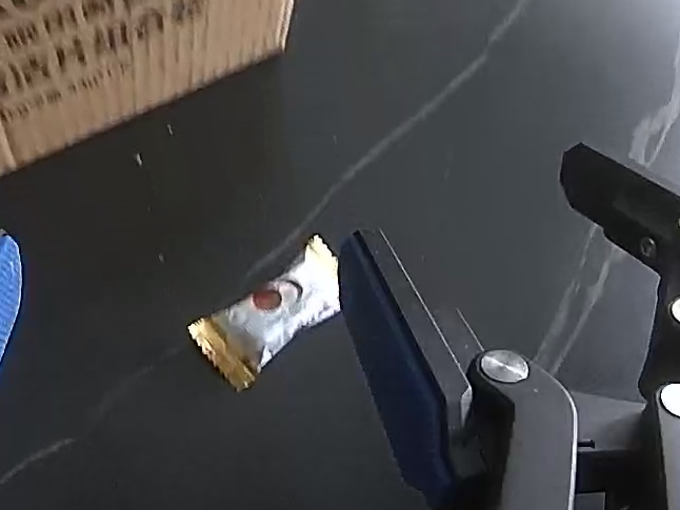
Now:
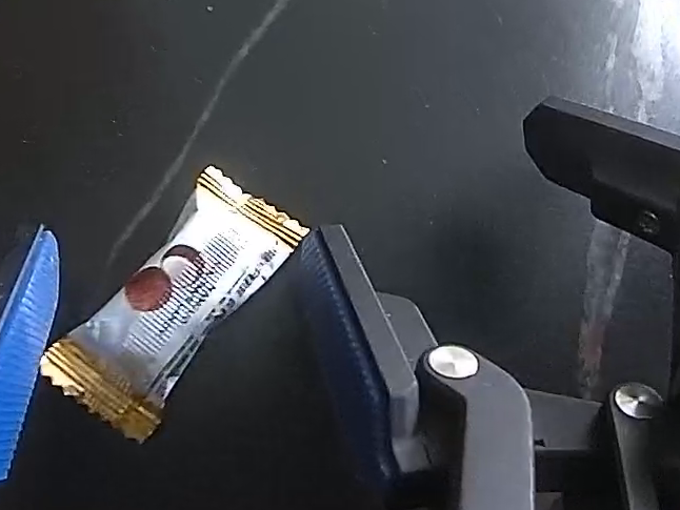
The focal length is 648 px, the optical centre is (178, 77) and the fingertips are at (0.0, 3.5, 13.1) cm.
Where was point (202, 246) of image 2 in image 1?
[304, 283]
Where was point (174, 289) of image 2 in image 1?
[282, 302]
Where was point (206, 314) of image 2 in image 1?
[298, 321]
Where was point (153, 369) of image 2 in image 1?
[258, 345]
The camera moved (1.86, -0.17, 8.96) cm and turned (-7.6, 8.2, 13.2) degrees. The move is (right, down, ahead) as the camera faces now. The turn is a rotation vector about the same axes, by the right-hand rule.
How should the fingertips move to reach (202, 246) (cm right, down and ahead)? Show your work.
In image 1: (304, 283)
Lens distortion: too large to triangulate
Estimated depth ≈ 12.8 cm
Right of the camera = (x − centre x) × depth ÷ focal length = (202 − 178) × 12.8 ÷ 648 = 0.5 cm
Down from the camera = (y − centre y) × depth ÷ focal length = (246 − 77) × 12.8 ÷ 648 = 3.3 cm
Offset = (right, down, depth) − fingertips = (0.5, 3.3, 12.8) − (0.0, 3.5, 13.1) = (0.5, -0.2, -0.3) cm
Between the fingers? yes
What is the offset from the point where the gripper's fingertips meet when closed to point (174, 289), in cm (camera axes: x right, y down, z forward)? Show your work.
In image 1: (282, 302)
Lens distortion: too large to triangulate
Estimated depth ≈ 12.3 cm
Right of the camera ≈ -0.1 cm
Down from the camera ≈ 4.2 cm
Offset = (right, down, depth) − fingertips = (-0.1, 4.2, 12.3) − (0.0, 3.5, 13.1) = (-0.1, 0.7, -0.8) cm
Between the fingers? yes
